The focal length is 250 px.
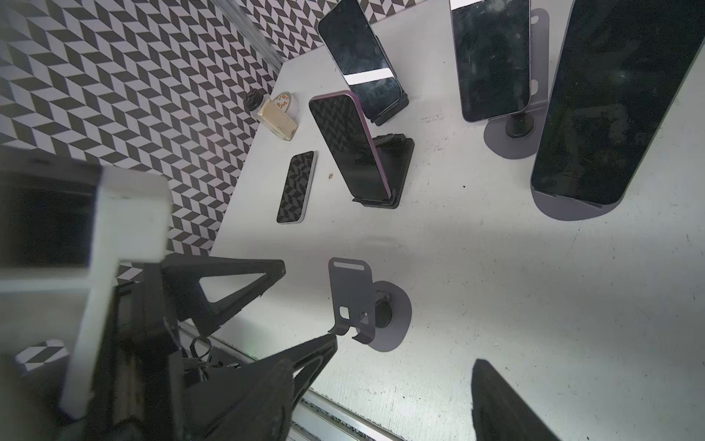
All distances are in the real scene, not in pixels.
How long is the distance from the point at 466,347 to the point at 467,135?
26.0 centimetres

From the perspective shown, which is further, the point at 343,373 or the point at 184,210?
the point at 184,210

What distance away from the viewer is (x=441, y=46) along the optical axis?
16.62 inches

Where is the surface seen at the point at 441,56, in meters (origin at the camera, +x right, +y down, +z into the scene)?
(0.116, -0.276, 0.416)

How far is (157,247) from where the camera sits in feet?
0.306

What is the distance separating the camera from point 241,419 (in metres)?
0.063

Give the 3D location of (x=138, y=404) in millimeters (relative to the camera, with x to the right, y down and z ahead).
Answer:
(-96, 66, 101)

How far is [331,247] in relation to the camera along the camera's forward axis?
0.411 metres

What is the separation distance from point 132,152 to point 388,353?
62.7cm

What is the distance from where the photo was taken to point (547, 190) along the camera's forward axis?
9.46 inches

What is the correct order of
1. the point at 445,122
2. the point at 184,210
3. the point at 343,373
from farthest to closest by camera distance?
the point at 184,210
the point at 445,122
the point at 343,373

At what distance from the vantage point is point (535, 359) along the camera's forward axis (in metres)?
0.240

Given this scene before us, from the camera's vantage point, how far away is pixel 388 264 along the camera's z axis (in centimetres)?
35.0

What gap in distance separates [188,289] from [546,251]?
0.323 meters

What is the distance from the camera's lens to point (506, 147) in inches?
12.46

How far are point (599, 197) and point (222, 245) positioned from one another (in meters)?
0.676

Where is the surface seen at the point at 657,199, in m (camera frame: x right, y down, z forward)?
(0.267, -0.030, 0.231)

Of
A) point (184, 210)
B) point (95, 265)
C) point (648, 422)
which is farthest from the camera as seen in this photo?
point (184, 210)

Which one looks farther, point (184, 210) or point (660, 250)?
point (184, 210)

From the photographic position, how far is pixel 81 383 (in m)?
0.090

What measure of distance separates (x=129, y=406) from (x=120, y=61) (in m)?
0.673

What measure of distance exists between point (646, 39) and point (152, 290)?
1.049 feet

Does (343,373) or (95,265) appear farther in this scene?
(343,373)
